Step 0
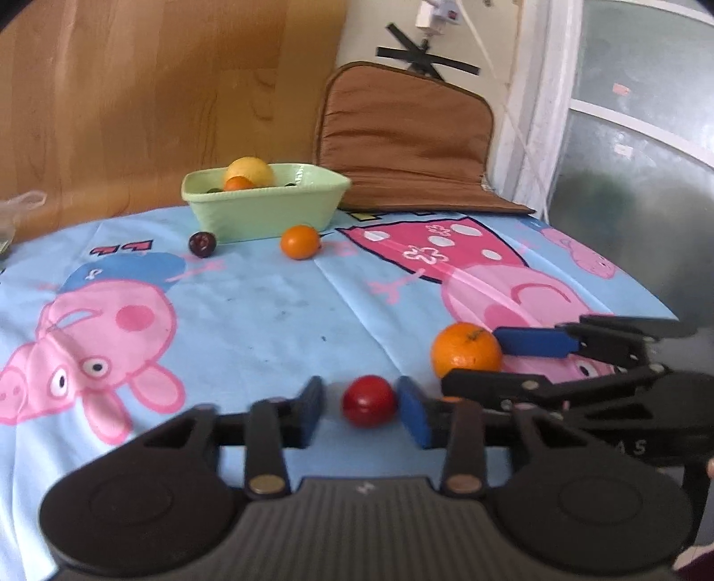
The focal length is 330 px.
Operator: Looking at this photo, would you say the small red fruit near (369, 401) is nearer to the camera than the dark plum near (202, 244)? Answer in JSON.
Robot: {"value": true}
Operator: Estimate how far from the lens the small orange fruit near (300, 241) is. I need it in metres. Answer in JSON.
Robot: {"value_m": 0.273}
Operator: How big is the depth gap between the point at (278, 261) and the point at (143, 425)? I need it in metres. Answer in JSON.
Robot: {"value_m": 0.150}
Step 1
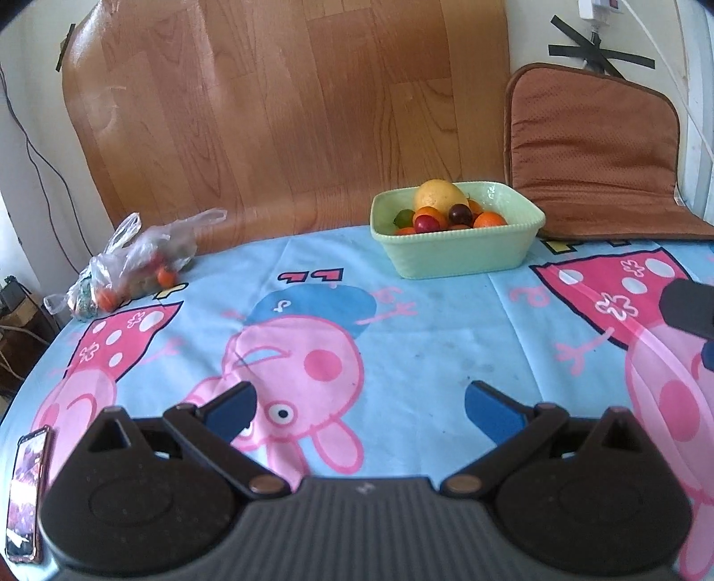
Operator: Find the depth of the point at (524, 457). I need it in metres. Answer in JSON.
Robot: {"value_m": 0.065}
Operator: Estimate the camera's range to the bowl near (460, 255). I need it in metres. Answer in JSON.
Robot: {"value_m": 0.294}
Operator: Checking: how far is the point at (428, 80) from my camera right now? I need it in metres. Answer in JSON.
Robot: {"value_m": 0.372}
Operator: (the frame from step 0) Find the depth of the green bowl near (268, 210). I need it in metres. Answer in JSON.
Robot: {"value_m": 0.293}
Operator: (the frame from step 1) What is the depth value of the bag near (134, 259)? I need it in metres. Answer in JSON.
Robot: {"value_m": 0.399}
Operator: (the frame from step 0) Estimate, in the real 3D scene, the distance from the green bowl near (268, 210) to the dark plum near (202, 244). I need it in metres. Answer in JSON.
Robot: {"value_m": 0.070}
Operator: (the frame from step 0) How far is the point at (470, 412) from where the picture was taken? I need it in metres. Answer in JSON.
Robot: {"value_m": 0.094}
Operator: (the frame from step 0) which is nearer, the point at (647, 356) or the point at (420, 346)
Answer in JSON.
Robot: {"value": "point at (647, 356)"}
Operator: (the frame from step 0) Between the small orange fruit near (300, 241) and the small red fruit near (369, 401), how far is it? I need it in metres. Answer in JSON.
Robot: {"value_m": 0.172}
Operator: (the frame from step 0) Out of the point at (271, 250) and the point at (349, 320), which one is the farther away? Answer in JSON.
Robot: {"value": "point at (271, 250)"}
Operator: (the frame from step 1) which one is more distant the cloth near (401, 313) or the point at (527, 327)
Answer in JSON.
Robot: {"value": "cloth near (401, 313)"}
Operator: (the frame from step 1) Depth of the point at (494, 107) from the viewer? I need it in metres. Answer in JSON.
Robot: {"value_m": 0.394}
